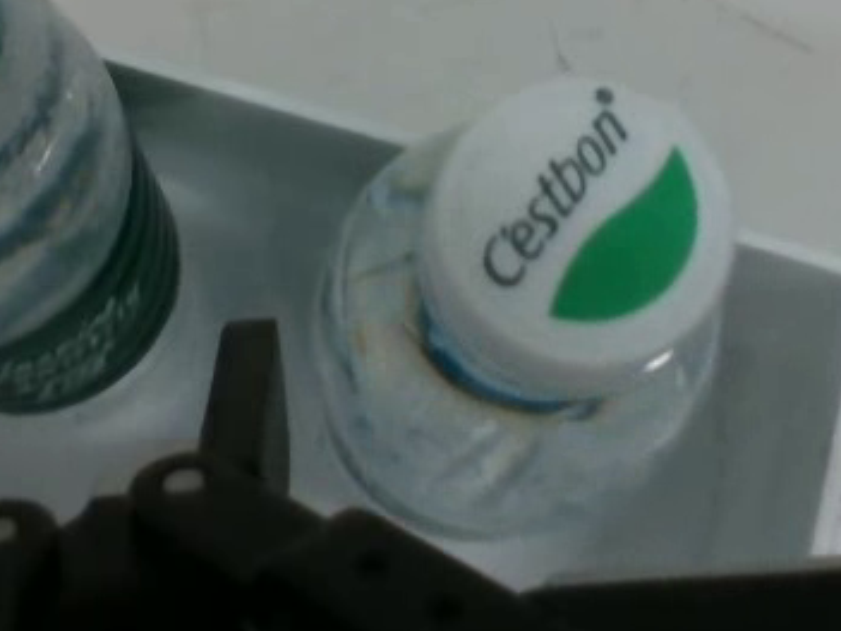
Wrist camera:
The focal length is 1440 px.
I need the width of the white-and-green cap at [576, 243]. 3.3 cm
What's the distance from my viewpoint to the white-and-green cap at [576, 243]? 14.5 cm
